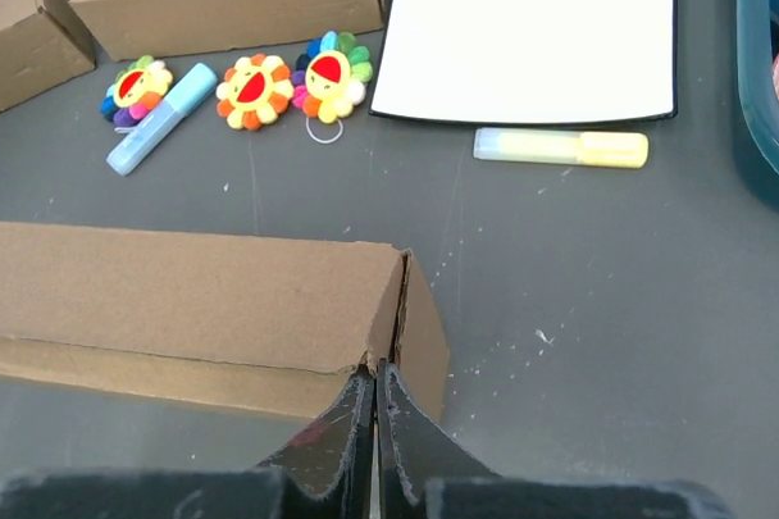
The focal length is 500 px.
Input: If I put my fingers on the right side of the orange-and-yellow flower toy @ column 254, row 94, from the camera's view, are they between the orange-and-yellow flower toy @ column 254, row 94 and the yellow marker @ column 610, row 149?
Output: yes
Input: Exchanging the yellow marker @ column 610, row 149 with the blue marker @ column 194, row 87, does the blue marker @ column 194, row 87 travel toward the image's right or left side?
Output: right
